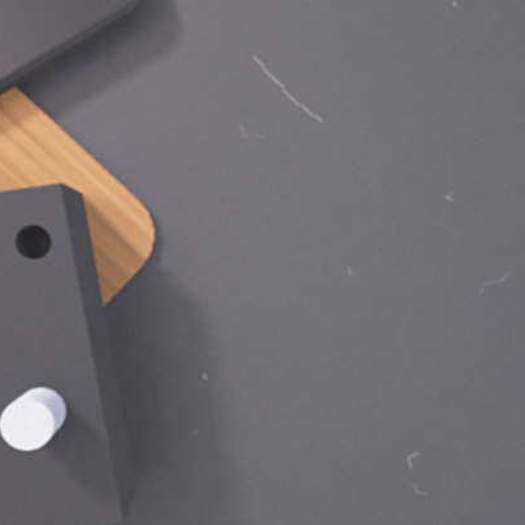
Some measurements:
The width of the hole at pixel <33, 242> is 0.9 centimeters.
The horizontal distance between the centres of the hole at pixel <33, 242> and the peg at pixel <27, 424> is 4.6 centimeters.
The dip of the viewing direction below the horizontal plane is 86 degrees.
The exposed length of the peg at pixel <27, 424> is 1.5 centimeters.
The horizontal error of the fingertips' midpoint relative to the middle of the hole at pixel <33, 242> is 8.5 centimeters.
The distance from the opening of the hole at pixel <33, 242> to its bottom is 0.8 centimeters.
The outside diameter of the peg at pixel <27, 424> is 1.3 centimeters.
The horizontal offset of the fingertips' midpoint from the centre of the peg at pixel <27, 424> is 6.2 centimeters.
